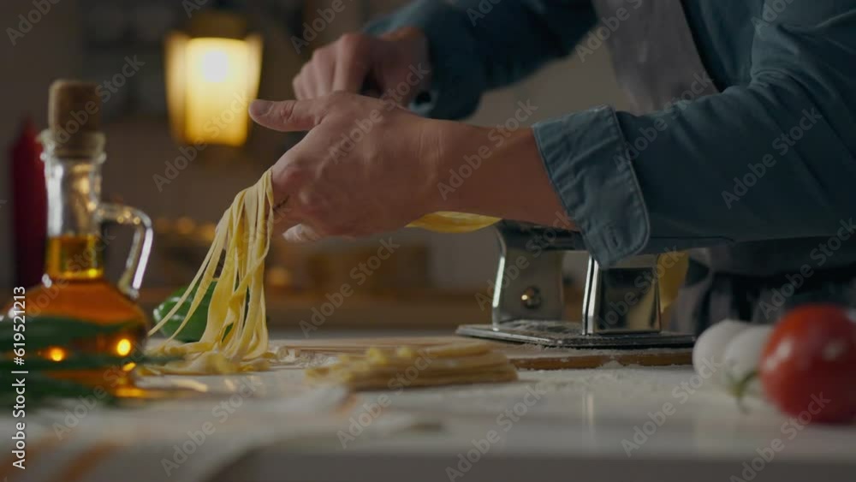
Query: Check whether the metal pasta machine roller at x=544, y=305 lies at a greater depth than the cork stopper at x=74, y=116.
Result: Yes.
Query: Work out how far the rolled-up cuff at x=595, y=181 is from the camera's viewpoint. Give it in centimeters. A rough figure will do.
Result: Approximately 103 centimeters.
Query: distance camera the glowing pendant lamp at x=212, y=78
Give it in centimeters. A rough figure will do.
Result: 266 centimeters, roughly.
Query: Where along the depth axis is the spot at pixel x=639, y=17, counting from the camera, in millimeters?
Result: Maybe 1313 millimeters.
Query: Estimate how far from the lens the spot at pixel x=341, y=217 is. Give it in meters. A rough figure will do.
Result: Looks like 1.13 meters.
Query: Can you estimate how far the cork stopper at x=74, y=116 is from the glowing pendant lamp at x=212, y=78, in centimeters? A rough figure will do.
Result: Just about 167 centimeters.
